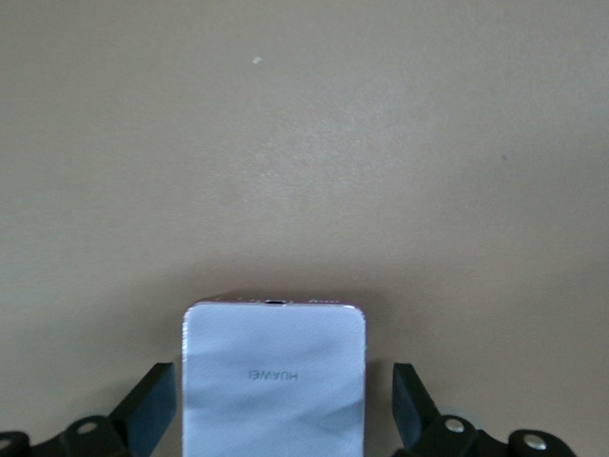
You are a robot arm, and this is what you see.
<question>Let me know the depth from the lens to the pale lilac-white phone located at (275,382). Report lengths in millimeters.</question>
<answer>Somewhere near 143 mm.</answer>
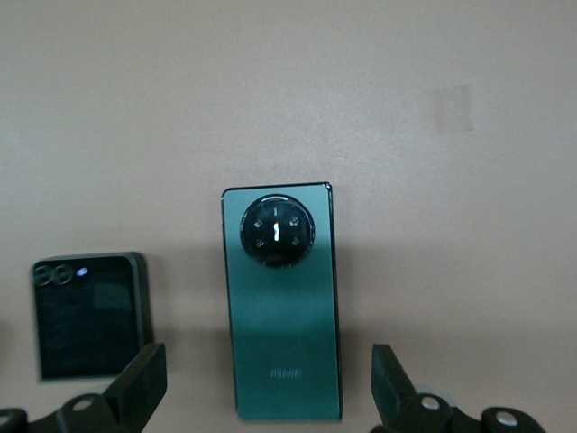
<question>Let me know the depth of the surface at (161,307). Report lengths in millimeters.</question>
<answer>Somewhere near 238 mm.</answer>
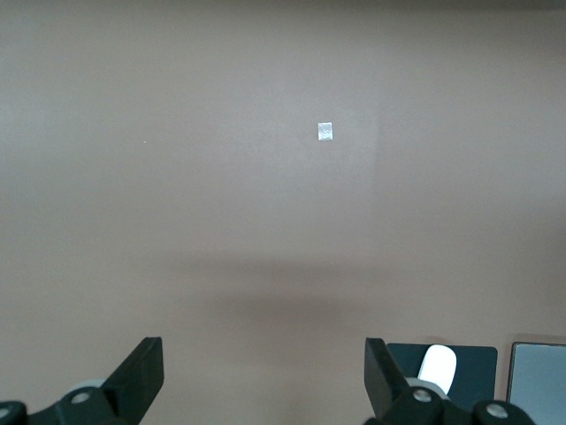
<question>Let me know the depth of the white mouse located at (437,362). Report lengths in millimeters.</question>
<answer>Somewhere near 618 mm.</answer>
